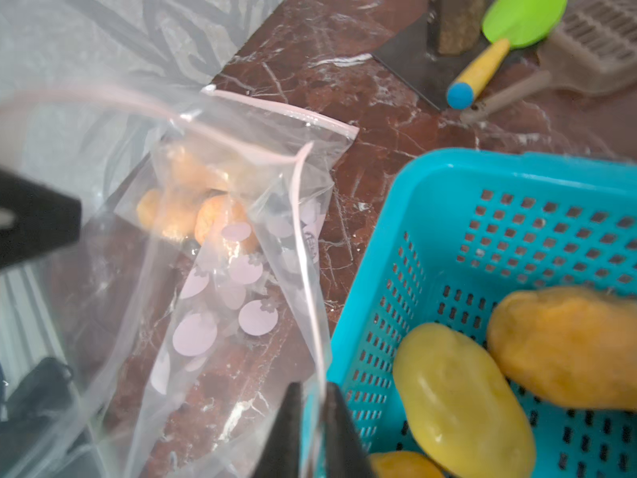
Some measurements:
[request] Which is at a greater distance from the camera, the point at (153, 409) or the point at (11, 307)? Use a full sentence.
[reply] From the camera's viewpoint, the farther of the point at (153, 409) and the point at (11, 307) is the point at (11, 307).
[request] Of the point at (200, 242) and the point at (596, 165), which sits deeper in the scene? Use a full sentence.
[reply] Of the point at (200, 242) and the point at (596, 165), the one farther from the camera is the point at (200, 242).
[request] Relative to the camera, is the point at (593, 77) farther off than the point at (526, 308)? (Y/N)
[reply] Y
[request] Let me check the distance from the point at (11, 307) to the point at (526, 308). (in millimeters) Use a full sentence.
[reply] The vector from the point at (11, 307) to the point at (526, 308) has a length of 647 mm.
